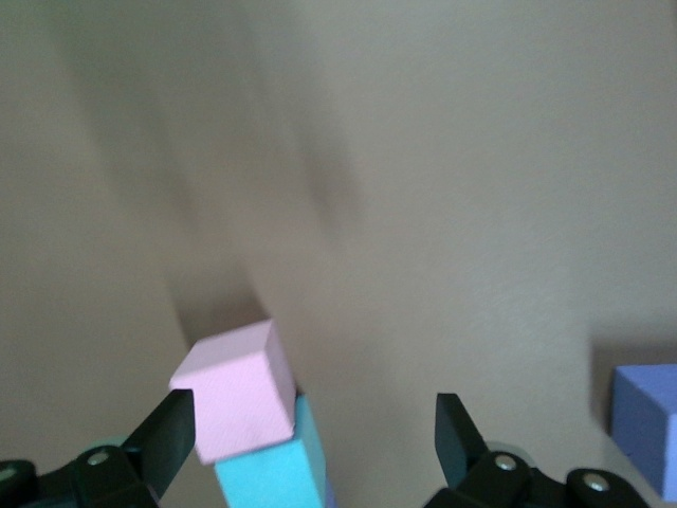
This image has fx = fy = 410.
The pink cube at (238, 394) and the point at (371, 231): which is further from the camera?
The point at (371, 231) is further away.

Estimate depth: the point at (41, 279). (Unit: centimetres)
It's roughly 31.2 centimetres from the lens.

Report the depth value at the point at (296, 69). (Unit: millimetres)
Looks like 265 millimetres.

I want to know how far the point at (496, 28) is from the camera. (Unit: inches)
Around 9.8 inches.

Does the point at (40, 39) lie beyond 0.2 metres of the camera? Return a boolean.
True

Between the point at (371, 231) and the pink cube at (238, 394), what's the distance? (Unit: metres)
Approximately 0.136 metres.

